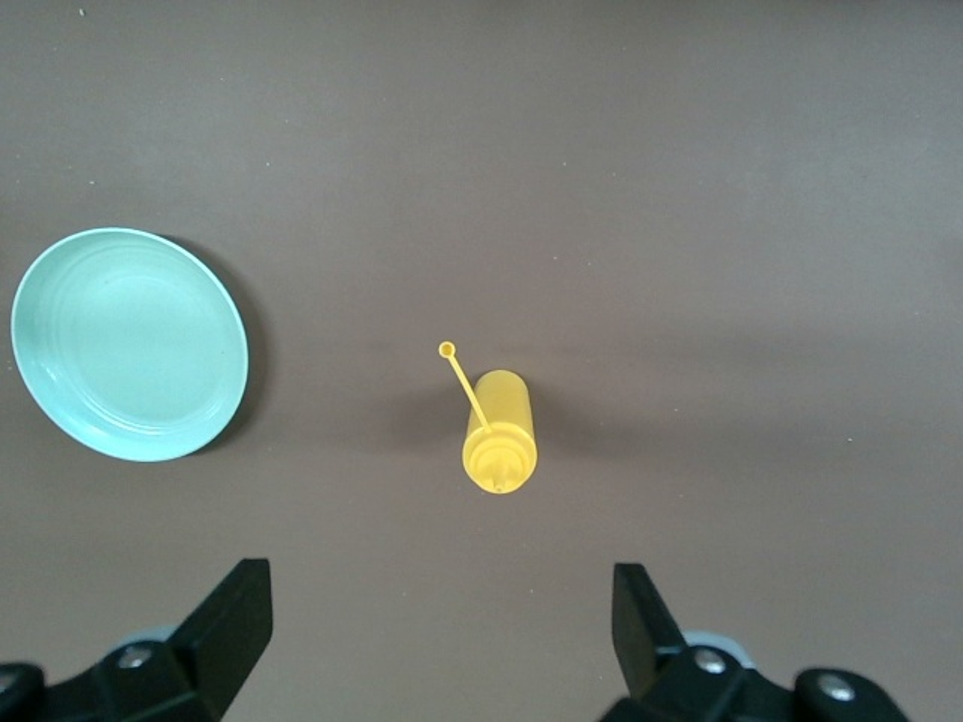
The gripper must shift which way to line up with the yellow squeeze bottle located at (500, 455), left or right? right
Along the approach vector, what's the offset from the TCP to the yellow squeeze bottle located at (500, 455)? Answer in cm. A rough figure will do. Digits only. 19
